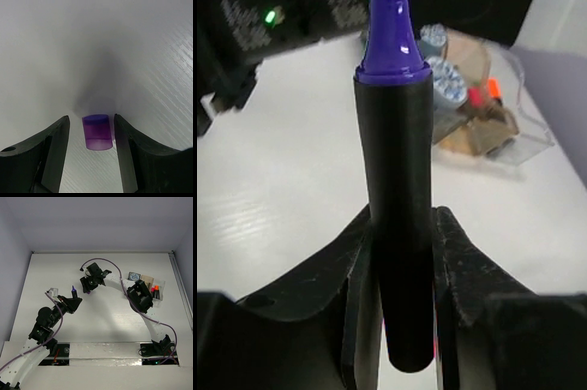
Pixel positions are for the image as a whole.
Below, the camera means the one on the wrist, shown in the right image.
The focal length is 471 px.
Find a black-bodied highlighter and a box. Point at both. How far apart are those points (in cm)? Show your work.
Black-bodied highlighter: at (400, 169), depth ≈ 9.7 cm
Box: at (502, 126), depth ≈ 55.6 cm
Offset across the image ≈ 10.4 cm
Depth offset = 55.6 - 9.7 = 45.9 cm
Total distance = √(offset across the image² + depth offset²) = √(10.4² + 45.9²) = 47.1 cm
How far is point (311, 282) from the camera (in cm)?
8.5
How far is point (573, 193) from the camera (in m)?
0.738
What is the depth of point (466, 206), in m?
0.535
